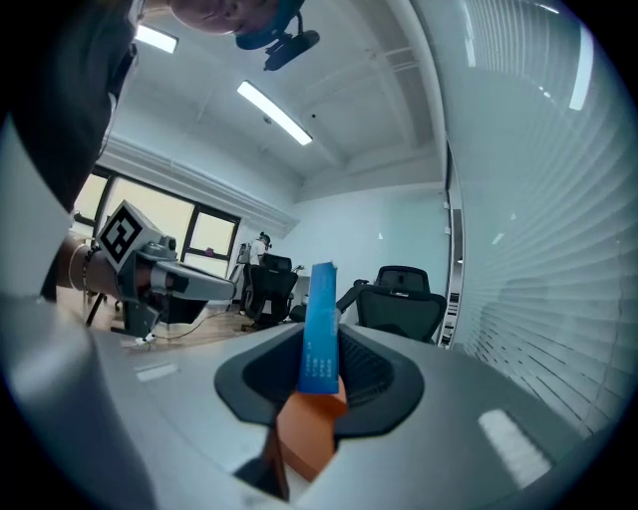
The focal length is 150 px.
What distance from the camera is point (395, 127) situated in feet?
6.607

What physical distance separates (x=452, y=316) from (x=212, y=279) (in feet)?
7.055

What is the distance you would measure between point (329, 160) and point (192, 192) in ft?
8.783

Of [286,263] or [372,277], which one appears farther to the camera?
[372,277]

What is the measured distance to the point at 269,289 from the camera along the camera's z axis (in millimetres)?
1604

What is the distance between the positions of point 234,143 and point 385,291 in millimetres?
3610

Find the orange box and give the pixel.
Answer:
[310,433]

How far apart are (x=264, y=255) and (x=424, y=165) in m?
2.704

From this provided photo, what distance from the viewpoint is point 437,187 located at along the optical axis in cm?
171.5

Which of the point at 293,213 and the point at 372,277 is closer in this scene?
the point at 372,277

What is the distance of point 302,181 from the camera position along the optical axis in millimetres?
3839

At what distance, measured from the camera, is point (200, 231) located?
2.451 meters

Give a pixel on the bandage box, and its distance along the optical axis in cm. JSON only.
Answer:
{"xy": [321, 329], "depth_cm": 9.4}

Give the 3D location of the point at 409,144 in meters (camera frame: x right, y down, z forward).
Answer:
(1.585, -1.941, 2.137)

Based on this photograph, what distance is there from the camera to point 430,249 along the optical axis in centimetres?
164.6

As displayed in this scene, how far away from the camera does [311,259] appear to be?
2889 mm

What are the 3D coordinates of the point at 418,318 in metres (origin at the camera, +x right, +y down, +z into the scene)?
(0.543, 0.374, 0.717)

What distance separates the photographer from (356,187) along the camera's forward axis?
2665 mm

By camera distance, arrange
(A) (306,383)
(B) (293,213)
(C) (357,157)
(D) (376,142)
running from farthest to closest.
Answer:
(B) (293,213) → (C) (357,157) → (D) (376,142) → (A) (306,383)
